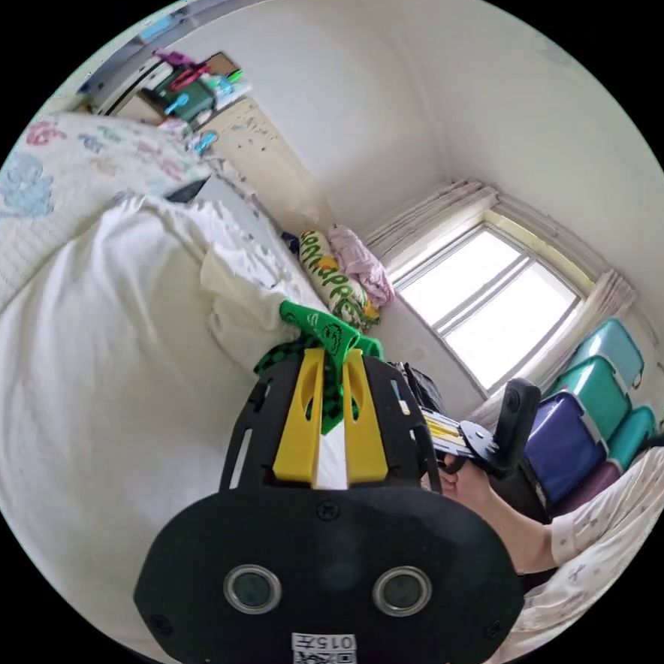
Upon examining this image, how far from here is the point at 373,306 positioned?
2127 mm

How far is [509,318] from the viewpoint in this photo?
1825 mm

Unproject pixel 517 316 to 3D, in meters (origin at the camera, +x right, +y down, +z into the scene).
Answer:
(2.022, -0.201, 1.785)

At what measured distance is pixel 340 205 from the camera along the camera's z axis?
256.9cm

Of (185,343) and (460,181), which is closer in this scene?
(185,343)

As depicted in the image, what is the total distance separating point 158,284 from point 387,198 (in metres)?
3.291

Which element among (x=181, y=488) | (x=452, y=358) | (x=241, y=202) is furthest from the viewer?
(x=452, y=358)

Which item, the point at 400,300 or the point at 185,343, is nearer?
the point at 185,343

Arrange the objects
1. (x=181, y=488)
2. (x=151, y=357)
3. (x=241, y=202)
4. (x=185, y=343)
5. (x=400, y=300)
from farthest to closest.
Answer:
(x=400, y=300), (x=241, y=202), (x=185, y=343), (x=151, y=357), (x=181, y=488)

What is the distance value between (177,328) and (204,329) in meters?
0.043

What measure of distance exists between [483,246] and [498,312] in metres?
1.057

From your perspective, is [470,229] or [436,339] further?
[470,229]

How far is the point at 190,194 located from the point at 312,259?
63.63 inches

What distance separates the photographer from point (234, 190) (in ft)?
5.013

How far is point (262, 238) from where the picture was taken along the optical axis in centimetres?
107.9

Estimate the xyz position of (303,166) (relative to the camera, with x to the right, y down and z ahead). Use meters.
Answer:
(-0.338, -1.952, 2.046)

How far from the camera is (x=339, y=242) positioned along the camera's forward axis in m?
2.097

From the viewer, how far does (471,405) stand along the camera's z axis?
1.496 meters

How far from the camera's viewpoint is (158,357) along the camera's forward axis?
15.2 cm

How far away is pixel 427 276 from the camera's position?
256.1cm

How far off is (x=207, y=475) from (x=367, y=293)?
6.549ft

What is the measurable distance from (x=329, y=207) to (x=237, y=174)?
1.265m

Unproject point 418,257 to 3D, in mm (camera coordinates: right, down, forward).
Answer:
(1082, -944, 2439)
